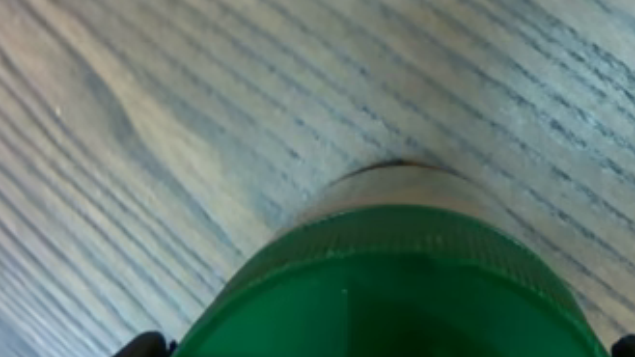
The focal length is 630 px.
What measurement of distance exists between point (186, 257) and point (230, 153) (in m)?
0.030

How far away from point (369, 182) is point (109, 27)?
0.078 metres

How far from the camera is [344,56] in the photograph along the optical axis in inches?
6.23

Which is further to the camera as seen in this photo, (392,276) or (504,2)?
(504,2)

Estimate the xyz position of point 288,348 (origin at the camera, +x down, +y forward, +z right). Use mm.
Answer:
(20, 76, -3)

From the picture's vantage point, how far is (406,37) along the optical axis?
0.508ft

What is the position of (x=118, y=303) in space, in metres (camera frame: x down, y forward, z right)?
(0.033, 0.177, -0.051)

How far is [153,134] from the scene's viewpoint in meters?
0.170

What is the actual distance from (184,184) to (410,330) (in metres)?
0.107

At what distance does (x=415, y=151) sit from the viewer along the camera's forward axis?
0.158 metres

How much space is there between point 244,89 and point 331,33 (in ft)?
0.087

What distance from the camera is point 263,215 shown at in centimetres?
16.7

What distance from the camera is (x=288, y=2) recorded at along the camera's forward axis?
0.522ft

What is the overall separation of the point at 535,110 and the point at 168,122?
0.094 m

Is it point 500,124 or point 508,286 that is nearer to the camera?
point 508,286

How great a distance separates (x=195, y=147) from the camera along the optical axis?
0.168 meters

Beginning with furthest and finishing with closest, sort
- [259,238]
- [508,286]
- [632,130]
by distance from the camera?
[259,238], [632,130], [508,286]

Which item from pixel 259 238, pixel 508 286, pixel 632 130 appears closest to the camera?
pixel 508 286

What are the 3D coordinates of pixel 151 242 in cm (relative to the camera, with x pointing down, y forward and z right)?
(1.6, 17.3, -4.2)

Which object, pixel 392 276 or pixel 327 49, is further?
pixel 327 49

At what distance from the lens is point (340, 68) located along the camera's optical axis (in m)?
0.159

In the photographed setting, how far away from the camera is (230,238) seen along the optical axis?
0.169 meters
